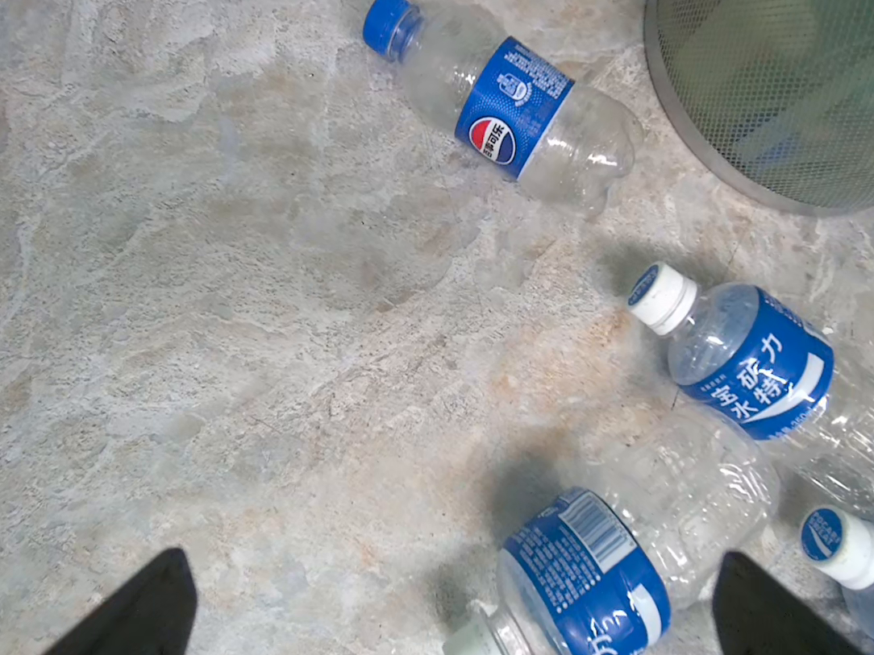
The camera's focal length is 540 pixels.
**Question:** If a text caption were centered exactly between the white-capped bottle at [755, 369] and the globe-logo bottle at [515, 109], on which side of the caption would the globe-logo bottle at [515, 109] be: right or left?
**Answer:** left

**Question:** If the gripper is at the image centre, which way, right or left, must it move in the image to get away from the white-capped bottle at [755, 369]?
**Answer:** left

